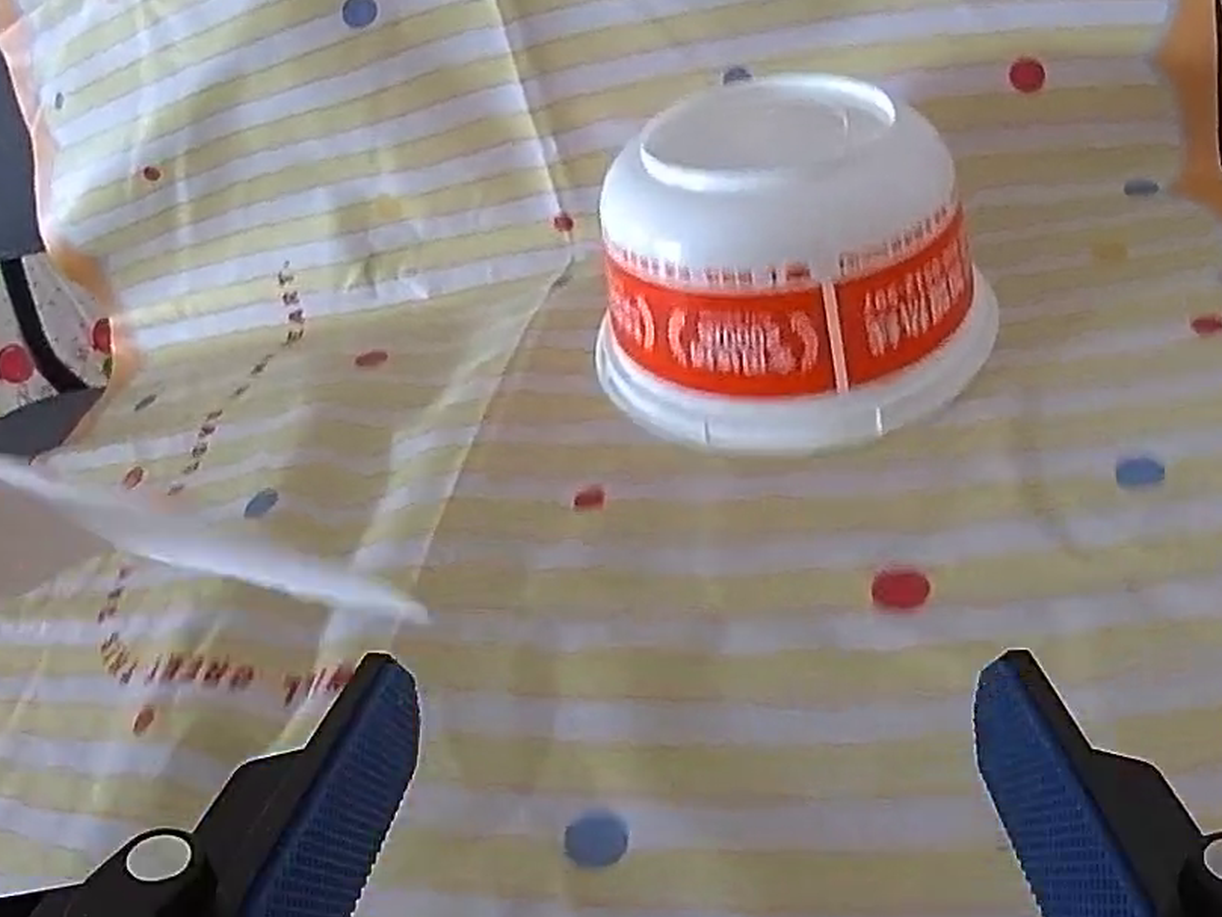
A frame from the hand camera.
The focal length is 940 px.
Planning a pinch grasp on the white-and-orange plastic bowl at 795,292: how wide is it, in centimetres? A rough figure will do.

11

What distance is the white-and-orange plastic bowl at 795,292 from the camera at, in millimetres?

254

